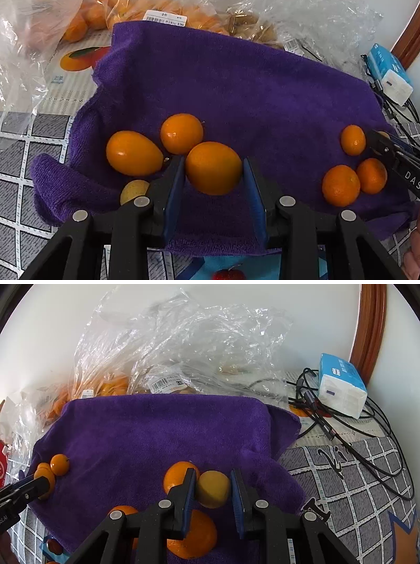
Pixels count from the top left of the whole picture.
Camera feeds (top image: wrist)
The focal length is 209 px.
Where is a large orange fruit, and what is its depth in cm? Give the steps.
Pixel: (213, 167)
Opposite edges: (186, 158), (240, 179)
Span in the image = √((240 − 186)² + (179 − 158)²) = 58 px
Physical span ≈ 3.2 cm
Depth = focal length × physical span ÷ span in the image = 209 × 3.2 ÷ 58 = 11.5 cm
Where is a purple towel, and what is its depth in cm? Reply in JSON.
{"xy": [251, 91], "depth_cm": 22.7}
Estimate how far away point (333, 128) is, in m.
0.222
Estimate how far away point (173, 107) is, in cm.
19.0
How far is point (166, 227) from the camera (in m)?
0.067
